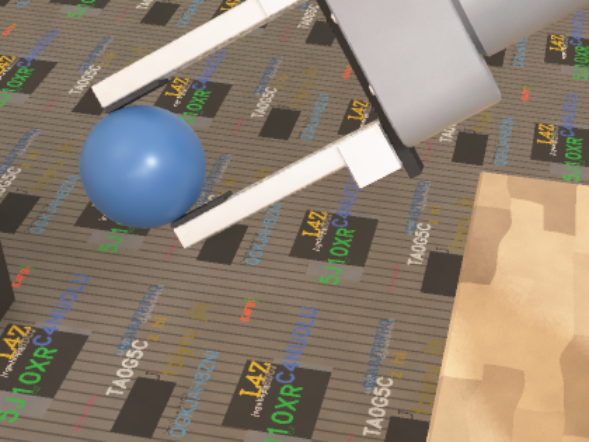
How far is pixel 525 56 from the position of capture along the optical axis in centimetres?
241.7

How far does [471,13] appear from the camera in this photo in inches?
17.43

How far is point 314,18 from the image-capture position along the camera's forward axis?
256.6 centimetres

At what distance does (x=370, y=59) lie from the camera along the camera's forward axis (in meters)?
0.453

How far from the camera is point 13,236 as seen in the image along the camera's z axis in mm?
1947

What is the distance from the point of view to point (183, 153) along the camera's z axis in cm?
48.9
